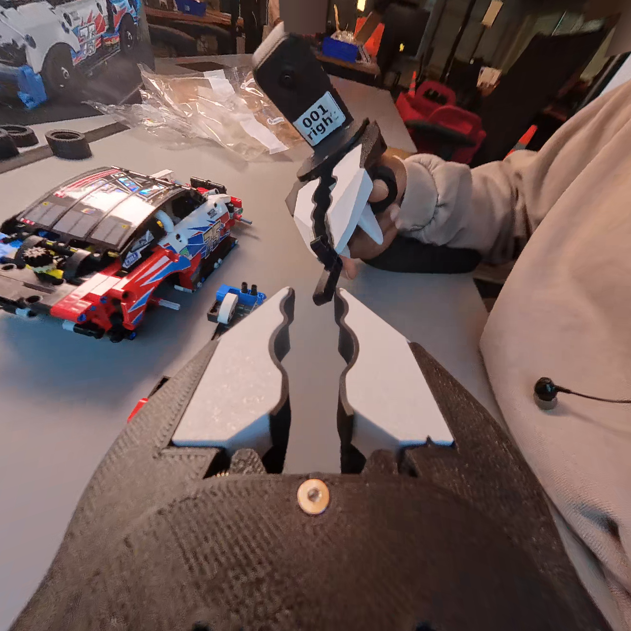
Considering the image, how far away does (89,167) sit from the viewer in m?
0.354

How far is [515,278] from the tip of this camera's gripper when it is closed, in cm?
20.9

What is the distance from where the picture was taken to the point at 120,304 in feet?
0.580

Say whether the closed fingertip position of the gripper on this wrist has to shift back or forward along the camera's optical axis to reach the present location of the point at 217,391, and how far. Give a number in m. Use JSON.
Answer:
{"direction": "back", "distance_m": 0.077}

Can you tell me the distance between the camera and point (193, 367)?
8.4 centimetres

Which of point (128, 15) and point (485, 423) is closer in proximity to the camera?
point (485, 423)

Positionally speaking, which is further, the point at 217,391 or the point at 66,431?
the point at 66,431

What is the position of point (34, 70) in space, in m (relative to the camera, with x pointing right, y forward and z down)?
(-0.408, 0.384, -0.355)

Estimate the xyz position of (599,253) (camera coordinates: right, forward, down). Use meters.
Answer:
(0.204, 0.190, -0.044)

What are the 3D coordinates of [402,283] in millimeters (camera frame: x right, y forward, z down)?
(103, 311, -38)

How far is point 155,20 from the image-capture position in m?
2.021

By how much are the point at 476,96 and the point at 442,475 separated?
506.4 cm

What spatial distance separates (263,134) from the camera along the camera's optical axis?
49.9 cm

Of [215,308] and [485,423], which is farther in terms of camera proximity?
[215,308]

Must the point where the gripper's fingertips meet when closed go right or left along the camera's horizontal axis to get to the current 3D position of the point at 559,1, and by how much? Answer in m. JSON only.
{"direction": "right", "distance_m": 3.448}

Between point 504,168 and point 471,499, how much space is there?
0.415 meters

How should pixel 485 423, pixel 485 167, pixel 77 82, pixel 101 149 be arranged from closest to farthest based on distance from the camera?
1. pixel 485 423
2. pixel 485 167
3. pixel 101 149
4. pixel 77 82

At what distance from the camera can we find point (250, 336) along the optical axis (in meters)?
0.097

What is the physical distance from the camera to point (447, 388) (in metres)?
0.078

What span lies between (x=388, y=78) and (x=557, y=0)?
2.361m

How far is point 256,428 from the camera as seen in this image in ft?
0.219

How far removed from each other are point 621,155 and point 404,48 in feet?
18.432

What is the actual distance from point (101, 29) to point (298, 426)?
695 mm

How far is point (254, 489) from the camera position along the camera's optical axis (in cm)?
5.1

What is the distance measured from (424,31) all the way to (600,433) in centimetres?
598.9

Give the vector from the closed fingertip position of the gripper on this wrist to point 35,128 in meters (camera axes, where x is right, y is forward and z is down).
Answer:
(-0.424, 0.248, -0.268)

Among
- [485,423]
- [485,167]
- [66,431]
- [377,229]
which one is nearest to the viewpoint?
[485,423]
